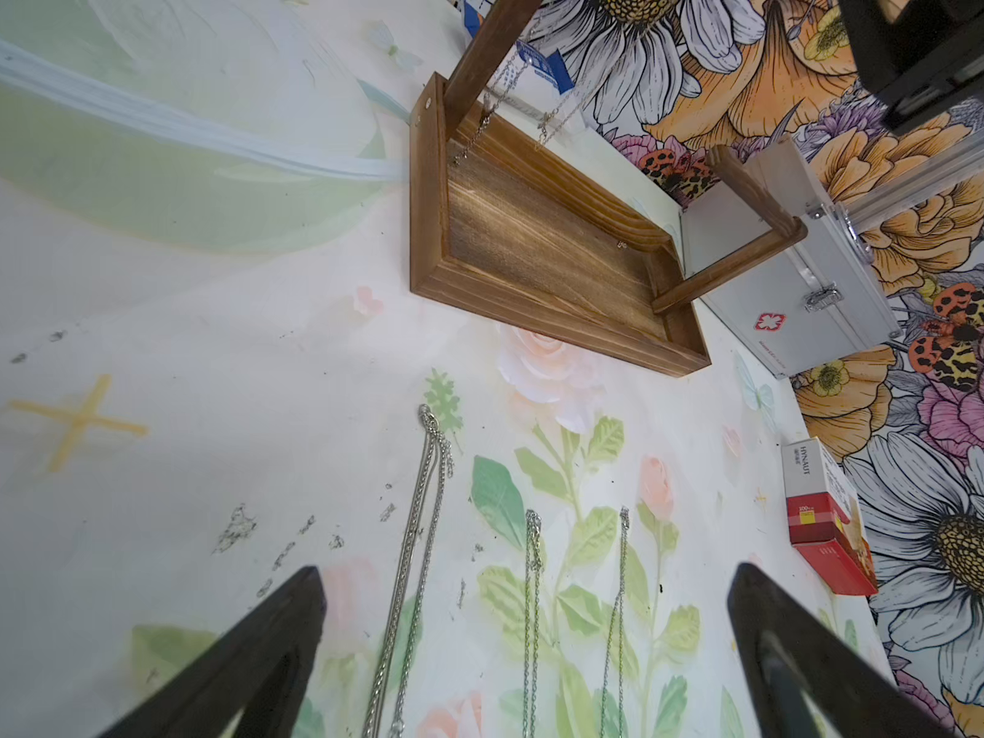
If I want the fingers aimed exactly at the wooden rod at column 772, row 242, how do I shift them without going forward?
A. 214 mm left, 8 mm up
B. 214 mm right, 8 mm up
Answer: B
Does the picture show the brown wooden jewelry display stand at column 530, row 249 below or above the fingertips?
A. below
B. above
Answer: B
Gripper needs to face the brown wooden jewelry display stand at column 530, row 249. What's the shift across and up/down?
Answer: 1 mm left, 8 mm up
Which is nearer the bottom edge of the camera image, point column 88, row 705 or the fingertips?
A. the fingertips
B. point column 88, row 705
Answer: B
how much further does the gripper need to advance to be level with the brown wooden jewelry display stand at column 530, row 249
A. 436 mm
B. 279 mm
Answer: B
